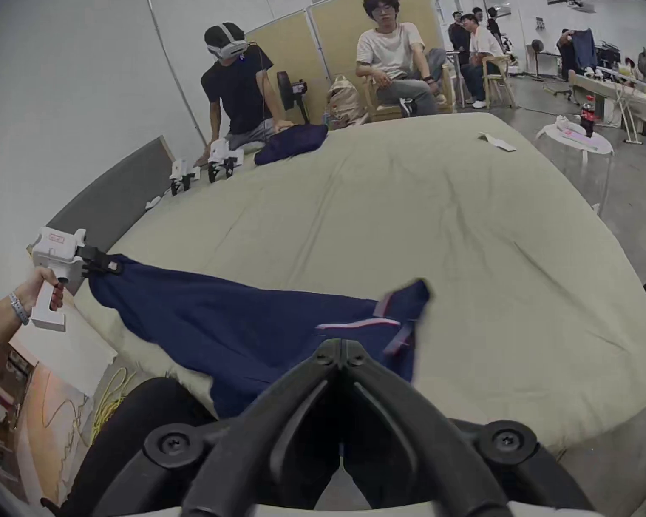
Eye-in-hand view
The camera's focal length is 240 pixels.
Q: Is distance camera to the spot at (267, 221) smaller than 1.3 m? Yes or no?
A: yes
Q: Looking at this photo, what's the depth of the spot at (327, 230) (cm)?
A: 47.4 cm
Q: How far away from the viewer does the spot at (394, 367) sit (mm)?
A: 244 mm
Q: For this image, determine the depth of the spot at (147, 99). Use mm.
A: 1214 mm
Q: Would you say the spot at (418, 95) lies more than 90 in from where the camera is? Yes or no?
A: no
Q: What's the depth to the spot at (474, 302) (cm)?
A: 26.7 cm
